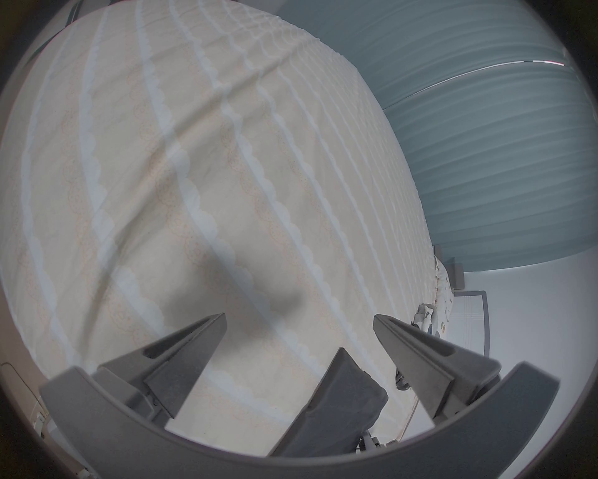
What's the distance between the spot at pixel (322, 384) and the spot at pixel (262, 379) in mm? 95
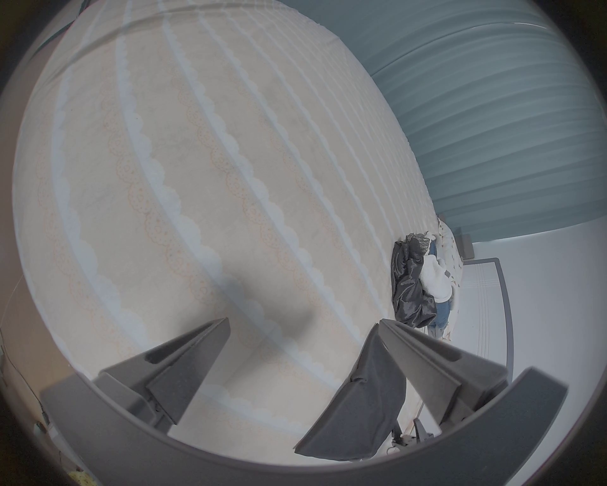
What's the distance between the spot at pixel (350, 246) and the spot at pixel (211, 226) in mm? 183
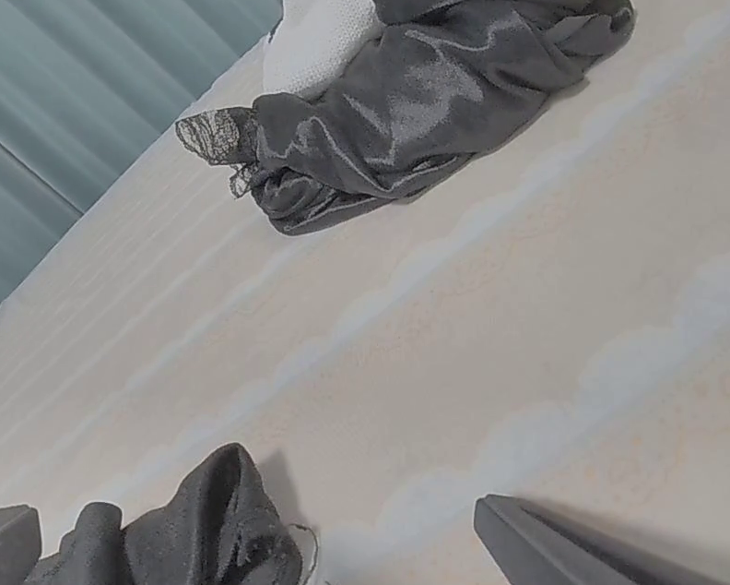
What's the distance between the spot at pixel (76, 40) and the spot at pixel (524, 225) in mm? 1548
